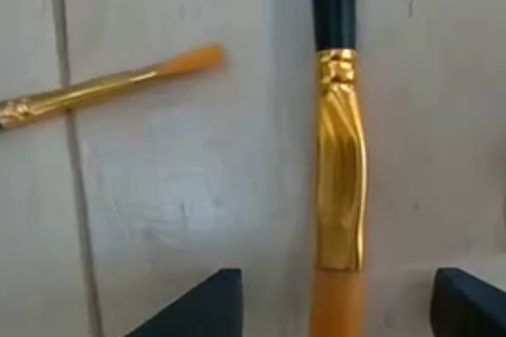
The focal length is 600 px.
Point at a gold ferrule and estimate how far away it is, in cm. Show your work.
Position in the image: (341, 156)
Edge pixels: (341, 50), (341, 270)
Span in pixels = 270 - 50 = 220 px
Physical span ≈ 3.8 cm
Distance = focal length · physical span / span in pixels = 600 · 3.8 / 220 = 10.4 cm
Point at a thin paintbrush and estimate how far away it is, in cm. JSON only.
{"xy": [15, 112], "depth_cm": 10.6}
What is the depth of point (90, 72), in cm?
10.7
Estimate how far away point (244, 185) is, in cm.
10.7
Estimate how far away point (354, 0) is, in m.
0.104
